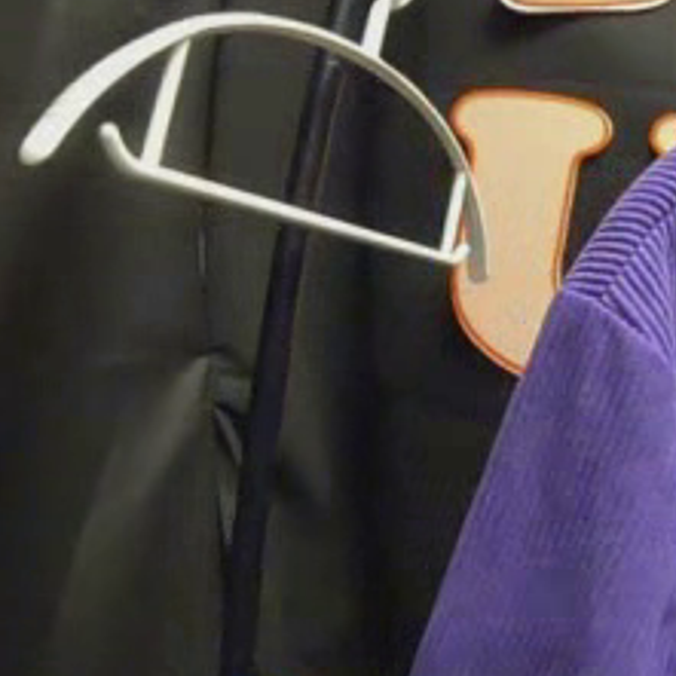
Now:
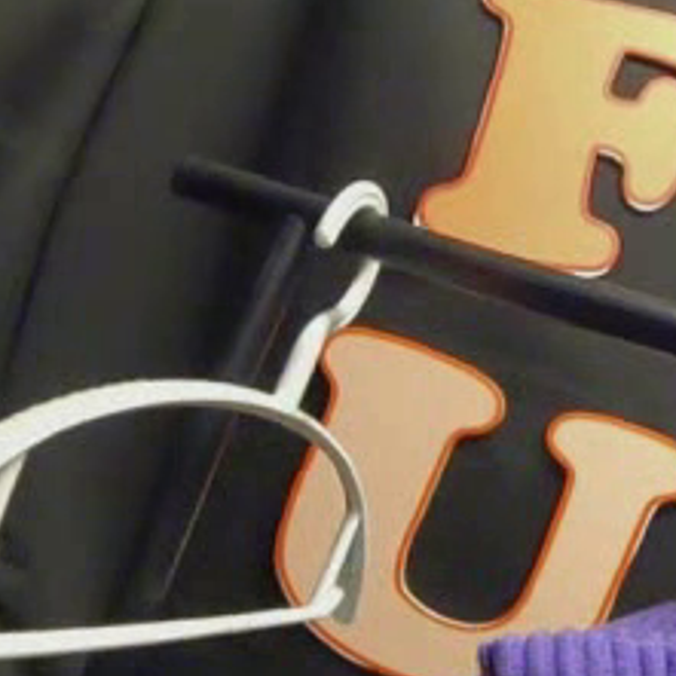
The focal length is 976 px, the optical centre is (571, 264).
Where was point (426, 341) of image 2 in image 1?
[536, 88]
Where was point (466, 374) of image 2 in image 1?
[576, 108]
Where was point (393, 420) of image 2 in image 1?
[519, 153]
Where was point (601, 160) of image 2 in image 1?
out of view
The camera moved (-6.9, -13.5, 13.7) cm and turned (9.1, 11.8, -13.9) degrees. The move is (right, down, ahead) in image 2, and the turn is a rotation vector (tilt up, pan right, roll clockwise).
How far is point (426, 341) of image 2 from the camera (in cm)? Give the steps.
Same point in image 1: (536, 88)
Lens distortion: too large to triangulate
Estimated depth ~ 75.1 cm
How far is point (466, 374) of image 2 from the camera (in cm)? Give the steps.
Same point in image 1: (576, 108)
Lens distortion: too large to triangulate
Estimated depth ~ 74.4 cm
